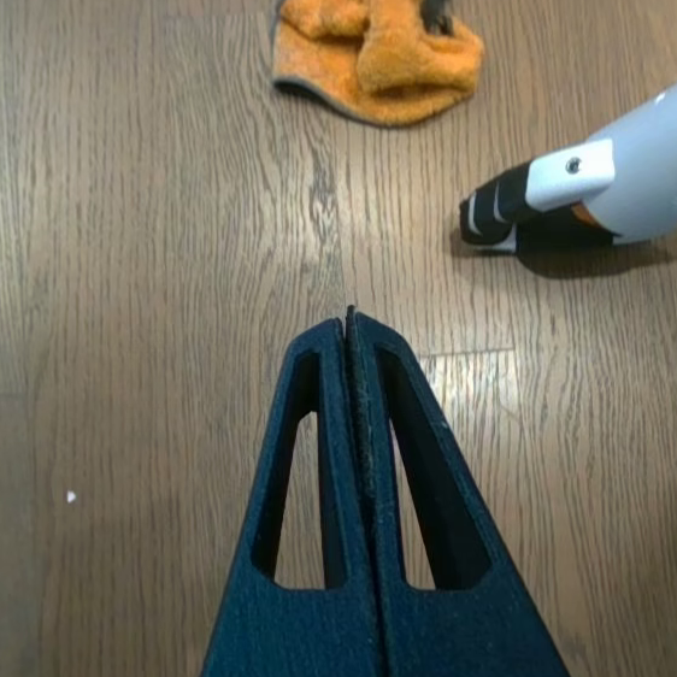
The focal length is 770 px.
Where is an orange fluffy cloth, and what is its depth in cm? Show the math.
Pixel: (374, 48)
Endpoints: (280, 3), (479, 64)
Span in pixels = √((479 − 280)² + (64 − 3)²) = 208 px
Physical span ≈ 16.6 cm
Distance = focal length × physical span ÷ span in pixels = 770 × 16.6 ÷ 208 = 61.5 cm
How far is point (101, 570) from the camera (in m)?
0.584
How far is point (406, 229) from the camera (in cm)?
60.4
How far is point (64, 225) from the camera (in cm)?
61.6
